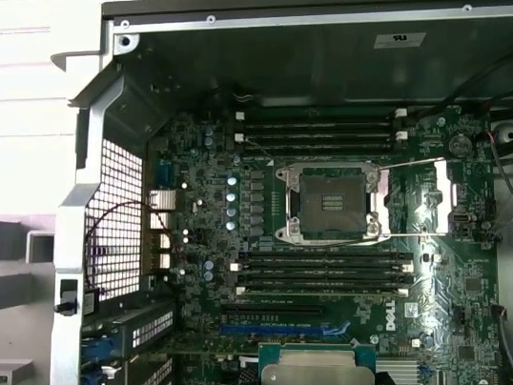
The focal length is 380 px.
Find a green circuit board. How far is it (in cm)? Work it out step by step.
Location: (437, 323)
Opposite edges: (173, 279), (496, 270)
Span in the image = sqrt((496 - 173)**2 + (279 - 270)**2) = 323 px
Real span ~ 28.6 cm
Depth = focal length * real span / span in the image = 380 * 28.6 / 323 = 33.6 cm
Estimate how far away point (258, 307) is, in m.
0.332
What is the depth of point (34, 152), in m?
0.391
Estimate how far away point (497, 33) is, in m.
0.216
